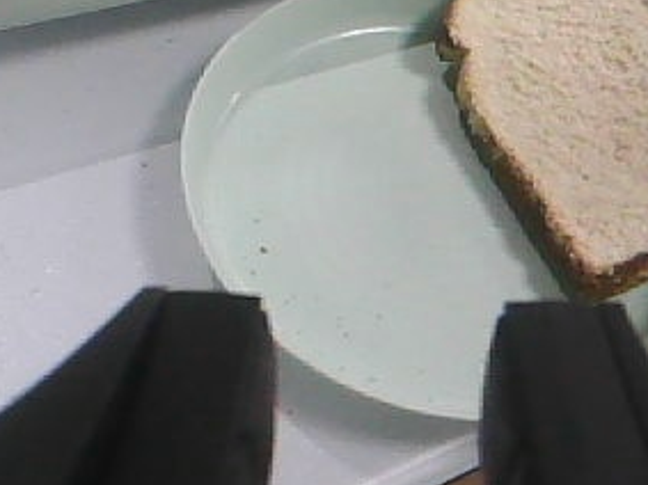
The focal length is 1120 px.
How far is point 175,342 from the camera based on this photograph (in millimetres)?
107

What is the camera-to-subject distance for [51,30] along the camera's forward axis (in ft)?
1.38

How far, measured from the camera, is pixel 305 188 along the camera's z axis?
1.304ft

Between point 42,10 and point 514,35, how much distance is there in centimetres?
17.4

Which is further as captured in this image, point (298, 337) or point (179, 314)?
point (298, 337)

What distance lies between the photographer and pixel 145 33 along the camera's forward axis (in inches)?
16.85

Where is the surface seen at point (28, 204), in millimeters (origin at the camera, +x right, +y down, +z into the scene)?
(-98, -13, 382)

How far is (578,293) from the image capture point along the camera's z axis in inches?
15.06

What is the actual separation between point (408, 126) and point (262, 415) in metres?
0.32

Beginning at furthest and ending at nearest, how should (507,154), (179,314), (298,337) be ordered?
(507,154) → (298,337) → (179,314)

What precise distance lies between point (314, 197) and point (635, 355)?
295mm

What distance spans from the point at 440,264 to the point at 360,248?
2.9cm

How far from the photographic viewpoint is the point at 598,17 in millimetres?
430

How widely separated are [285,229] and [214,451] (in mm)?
296

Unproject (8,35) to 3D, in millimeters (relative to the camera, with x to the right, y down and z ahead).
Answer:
(-116, -76, 416)

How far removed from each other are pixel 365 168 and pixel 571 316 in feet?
0.98

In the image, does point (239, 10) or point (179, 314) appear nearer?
point (179, 314)

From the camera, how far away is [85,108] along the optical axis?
40.5 cm

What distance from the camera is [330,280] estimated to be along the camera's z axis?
379 mm

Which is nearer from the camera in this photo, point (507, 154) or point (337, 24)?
point (507, 154)

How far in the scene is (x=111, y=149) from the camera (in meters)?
0.40

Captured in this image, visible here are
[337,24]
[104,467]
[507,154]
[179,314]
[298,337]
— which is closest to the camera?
[104,467]

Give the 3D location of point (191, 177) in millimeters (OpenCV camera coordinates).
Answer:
(-44, -22, 375)
